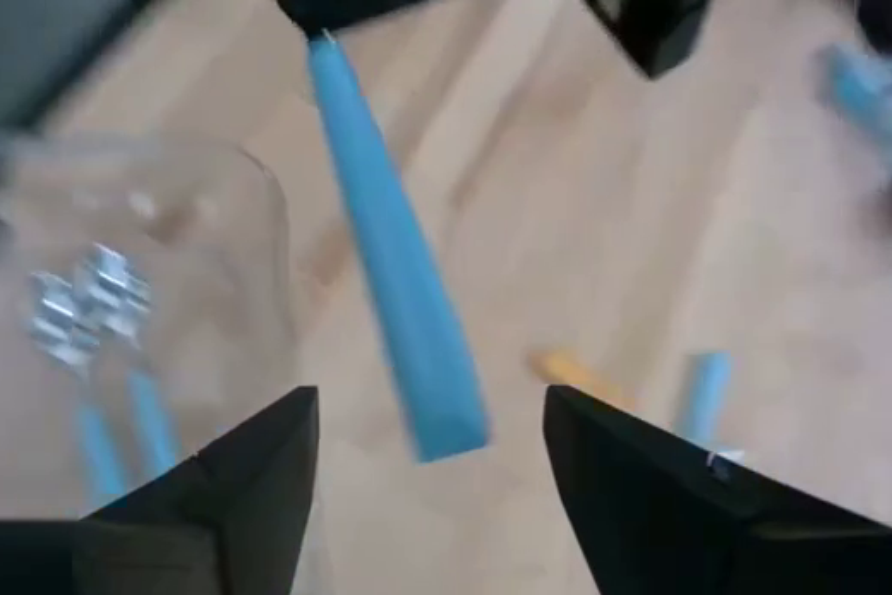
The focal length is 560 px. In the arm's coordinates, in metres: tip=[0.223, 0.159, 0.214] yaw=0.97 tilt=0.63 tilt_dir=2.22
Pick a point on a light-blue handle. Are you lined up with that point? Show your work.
Light-blue handle: at (421, 328)
Going straight down, the gripper lands at: (430, 407)
Offset right in the picture ≈ -0.005 m
Offset up in the picture ≈ 0.014 m
Picture right, in the arm's axes = (cos(yaw), sin(yaw)) = (cos(0.97), sin(0.97)) = (0.565, 0.825)
Picture up, in the arm's axes = (-sin(yaw), cos(yaw)) = (-0.825, 0.565)
Move = offset right · picture right + offset up · picture up = -0.005 · (0.565, 0.825) + 0.014 · (-0.825, 0.565) = (-0.014, 0.004) m
Goal = tip + move = (0.223, 0.159) + (-0.014, 0.004) = (0.209, 0.163) m
Length of the move = √((-0.014)² + 0.004²) = 0.015 m
Lined up (within 0.02 m)? 0.015 < 0.02, so yes
